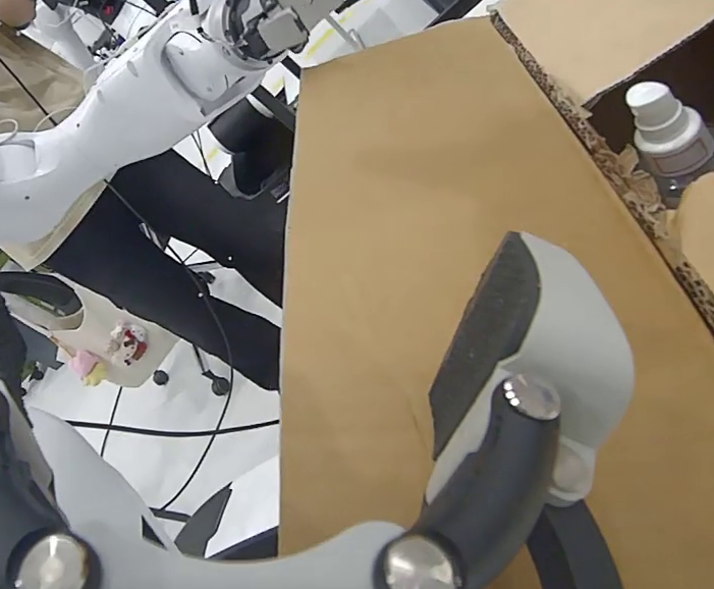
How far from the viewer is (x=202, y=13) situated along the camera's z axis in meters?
0.42

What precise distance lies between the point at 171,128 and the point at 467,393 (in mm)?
505

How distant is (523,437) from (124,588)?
0.06 metres

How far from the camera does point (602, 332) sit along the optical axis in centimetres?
8.8

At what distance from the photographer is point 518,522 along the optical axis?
7.4 centimetres

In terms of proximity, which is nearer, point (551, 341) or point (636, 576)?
point (551, 341)

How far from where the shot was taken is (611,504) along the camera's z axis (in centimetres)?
14.4

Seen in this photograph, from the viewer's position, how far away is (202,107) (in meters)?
0.49

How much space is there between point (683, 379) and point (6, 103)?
34.93 inches

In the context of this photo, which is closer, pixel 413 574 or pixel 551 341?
pixel 413 574

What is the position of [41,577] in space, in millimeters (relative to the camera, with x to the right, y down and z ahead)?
(-37, 34, 59)

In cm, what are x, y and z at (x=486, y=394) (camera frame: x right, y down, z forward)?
(1.9, 1.5, 8.4)

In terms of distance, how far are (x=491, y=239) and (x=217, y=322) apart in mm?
932

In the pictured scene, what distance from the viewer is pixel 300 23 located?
1.157 feet

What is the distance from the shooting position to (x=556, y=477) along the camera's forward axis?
0.09 meters

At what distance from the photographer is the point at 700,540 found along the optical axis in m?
0.13

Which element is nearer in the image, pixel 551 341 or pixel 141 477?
pixel 551 341
